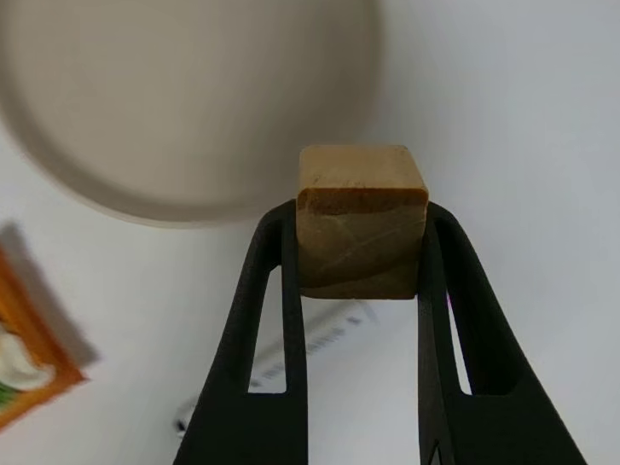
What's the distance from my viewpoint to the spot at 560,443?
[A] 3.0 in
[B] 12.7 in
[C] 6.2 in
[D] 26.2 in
A
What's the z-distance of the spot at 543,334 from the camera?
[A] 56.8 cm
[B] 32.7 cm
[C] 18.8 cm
B
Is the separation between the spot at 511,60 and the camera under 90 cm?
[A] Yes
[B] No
A
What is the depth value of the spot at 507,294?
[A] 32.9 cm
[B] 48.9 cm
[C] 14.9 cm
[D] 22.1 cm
A
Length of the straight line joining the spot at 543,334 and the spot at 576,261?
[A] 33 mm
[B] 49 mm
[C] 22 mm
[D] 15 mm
B
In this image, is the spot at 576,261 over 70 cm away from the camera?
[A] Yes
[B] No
B
